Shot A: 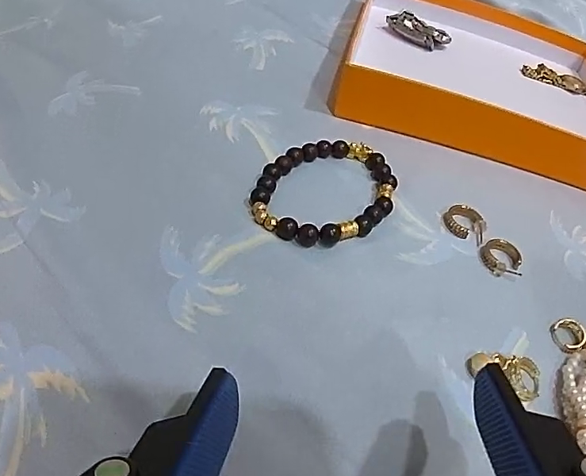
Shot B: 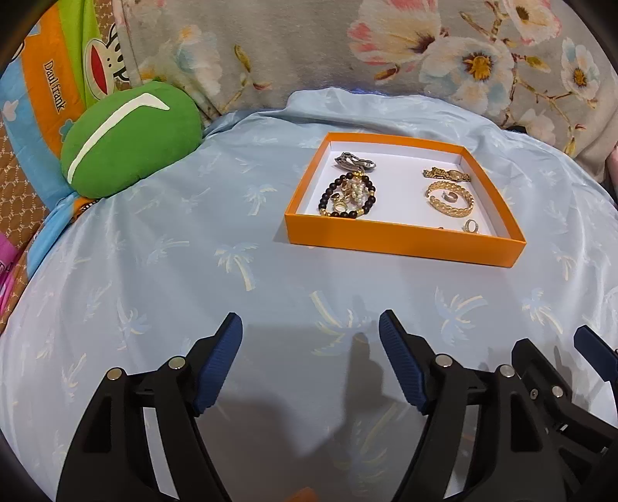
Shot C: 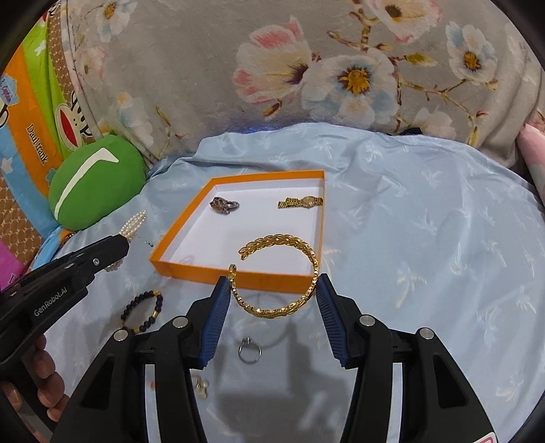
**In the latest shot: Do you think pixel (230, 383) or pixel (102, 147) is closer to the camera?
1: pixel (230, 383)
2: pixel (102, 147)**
1

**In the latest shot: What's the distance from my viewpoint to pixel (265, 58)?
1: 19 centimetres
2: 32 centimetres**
2

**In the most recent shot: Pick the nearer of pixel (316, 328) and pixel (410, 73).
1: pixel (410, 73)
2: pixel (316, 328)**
2

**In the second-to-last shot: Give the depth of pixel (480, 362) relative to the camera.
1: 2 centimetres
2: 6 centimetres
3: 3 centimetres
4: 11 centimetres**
4

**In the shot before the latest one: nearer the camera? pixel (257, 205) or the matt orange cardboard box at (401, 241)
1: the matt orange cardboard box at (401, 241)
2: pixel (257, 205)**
1

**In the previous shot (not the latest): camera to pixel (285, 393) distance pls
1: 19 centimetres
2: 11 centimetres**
2

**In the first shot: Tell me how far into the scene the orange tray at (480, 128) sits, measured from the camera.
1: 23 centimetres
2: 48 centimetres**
1

